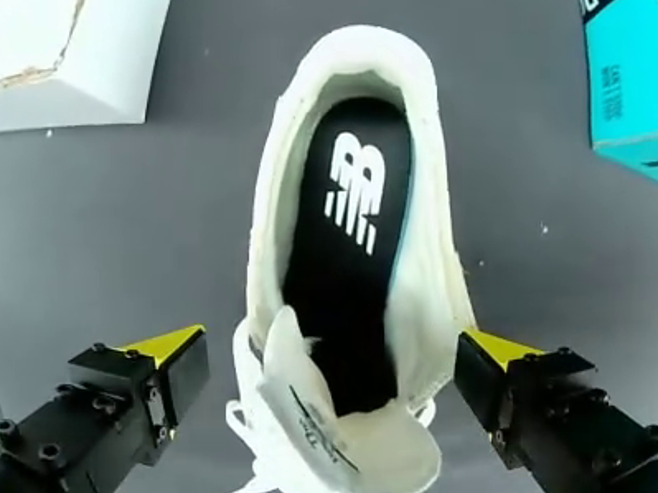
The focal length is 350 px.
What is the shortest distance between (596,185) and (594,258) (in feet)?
0.202

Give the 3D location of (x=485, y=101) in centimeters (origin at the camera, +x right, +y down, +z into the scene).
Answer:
(11.2, -10.1, 21.5)

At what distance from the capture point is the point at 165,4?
0.188 m

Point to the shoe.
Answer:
[348, 175]

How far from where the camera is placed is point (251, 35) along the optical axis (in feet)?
0.661

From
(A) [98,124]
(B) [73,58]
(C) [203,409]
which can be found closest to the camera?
(B) [73,58]

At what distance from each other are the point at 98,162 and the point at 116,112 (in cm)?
5.1

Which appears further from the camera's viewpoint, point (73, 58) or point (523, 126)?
point (523, 126)

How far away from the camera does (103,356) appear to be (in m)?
0.074

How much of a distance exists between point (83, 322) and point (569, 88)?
0.437 meters

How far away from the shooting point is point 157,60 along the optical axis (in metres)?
0.200

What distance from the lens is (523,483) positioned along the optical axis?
266 mm

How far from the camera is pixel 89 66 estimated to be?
0.130m

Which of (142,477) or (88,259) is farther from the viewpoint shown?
(142,477)

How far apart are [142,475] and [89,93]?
320 mm

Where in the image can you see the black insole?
(348, 236)

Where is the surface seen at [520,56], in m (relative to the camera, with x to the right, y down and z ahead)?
(0.149, -0.143, 0.211)

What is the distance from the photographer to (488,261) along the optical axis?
0.229 m

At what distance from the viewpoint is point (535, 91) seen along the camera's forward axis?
8.46 inches
